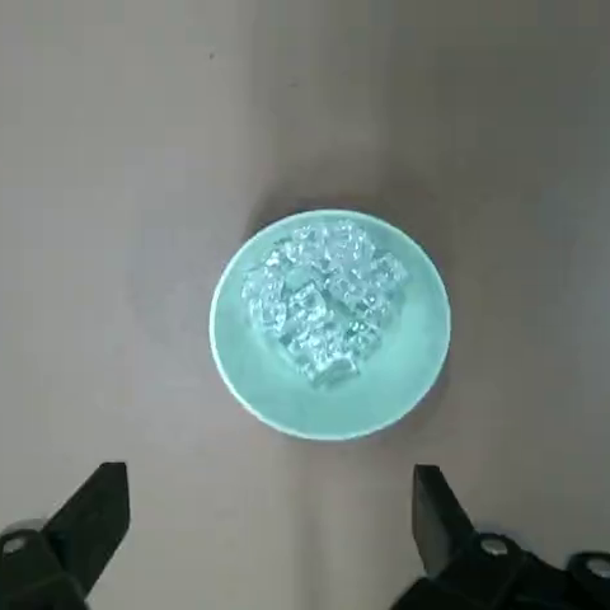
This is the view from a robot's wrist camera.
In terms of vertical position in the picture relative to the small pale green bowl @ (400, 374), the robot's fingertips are further down.
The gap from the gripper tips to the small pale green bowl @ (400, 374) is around 164 mm.
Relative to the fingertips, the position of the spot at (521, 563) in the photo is lower.
